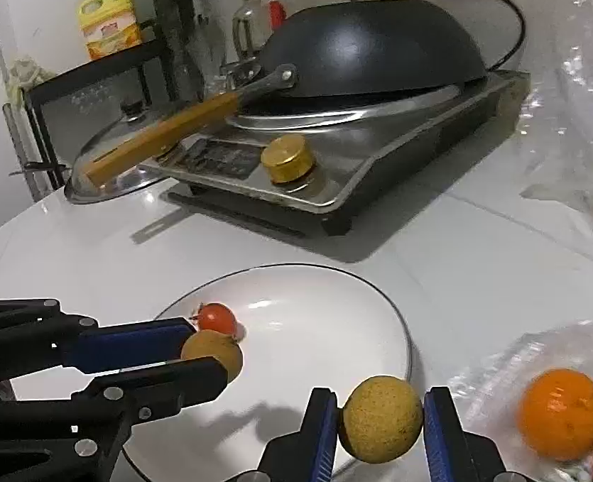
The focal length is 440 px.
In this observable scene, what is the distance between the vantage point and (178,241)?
447 mm

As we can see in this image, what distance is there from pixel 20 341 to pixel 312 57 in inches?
15.78

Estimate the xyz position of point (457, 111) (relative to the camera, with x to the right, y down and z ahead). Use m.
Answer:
(0.156, -0.134, 0.405)

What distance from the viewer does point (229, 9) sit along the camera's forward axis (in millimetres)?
935

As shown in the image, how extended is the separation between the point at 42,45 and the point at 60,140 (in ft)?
0.886

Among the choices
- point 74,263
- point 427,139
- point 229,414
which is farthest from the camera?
point 74,263

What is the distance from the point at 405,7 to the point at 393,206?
0.244 metres

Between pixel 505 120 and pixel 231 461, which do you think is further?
pixel 505 120

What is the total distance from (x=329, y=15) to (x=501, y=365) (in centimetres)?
42.7

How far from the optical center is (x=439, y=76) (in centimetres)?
43.2

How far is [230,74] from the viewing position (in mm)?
747

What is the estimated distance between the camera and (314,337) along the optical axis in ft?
0.905

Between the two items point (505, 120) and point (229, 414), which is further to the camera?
point (505, 120)

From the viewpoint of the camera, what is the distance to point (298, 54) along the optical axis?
18.08 inches

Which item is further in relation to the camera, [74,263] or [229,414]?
[74,263]

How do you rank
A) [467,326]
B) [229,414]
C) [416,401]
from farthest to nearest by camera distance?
[467,326] > [229,414] > [416,401]

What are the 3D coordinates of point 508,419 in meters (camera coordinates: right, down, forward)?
(0.098, 0.084, 0.176)

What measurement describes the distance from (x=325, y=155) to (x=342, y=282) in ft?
0.384

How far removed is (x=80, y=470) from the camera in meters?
0.095

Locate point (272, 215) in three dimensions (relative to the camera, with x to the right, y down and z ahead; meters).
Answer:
(-0.024, -0.025, 0.434)

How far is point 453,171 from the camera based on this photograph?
0.458 meters

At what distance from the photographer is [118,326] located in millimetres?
174

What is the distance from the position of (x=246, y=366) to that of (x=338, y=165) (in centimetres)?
16.4
